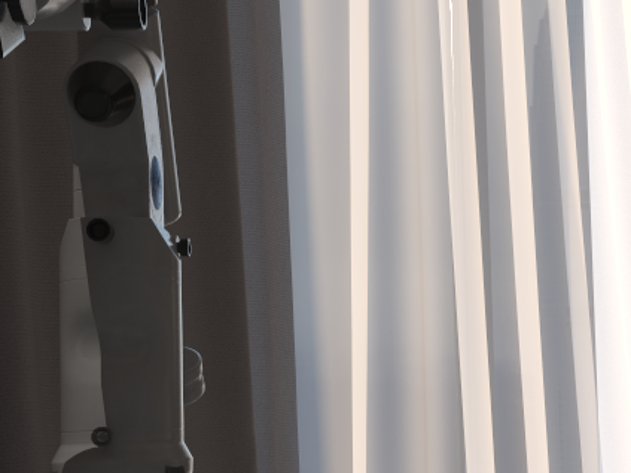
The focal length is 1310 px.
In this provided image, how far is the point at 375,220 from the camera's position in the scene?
2296 millimetres

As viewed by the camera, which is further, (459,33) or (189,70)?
(459,33)

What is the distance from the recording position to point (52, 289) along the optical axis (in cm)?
165

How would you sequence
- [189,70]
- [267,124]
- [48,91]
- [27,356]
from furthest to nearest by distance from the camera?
1. [267,124]
2. [189,70]
3. [48,91]
4. [27,356]

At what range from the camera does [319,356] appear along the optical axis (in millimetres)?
2106

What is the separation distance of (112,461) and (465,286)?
1.44m

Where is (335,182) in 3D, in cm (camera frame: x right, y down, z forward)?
(3, -9, 217)

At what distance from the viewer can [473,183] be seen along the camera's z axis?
93.7 inches

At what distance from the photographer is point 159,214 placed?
1062 mm

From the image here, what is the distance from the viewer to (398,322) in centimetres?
225

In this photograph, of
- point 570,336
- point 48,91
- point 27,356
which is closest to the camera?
point 27,356

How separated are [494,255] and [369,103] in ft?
1.28

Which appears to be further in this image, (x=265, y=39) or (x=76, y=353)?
(x=265, y=39)

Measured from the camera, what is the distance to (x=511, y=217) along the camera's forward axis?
2480 mm

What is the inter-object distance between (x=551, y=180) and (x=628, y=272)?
1.22 ft

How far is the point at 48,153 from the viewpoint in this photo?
1.69 metres

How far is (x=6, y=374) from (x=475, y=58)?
128 centimetres

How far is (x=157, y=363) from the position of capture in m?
1.00

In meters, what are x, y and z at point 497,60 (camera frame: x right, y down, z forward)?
(0.35, -0.34, 2.52)

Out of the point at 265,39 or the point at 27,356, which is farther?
the point at 265,39

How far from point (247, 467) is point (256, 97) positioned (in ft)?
1.82

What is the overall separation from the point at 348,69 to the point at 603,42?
928mm

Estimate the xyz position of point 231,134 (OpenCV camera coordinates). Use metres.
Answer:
(-0.11, -0.14, 1.84)
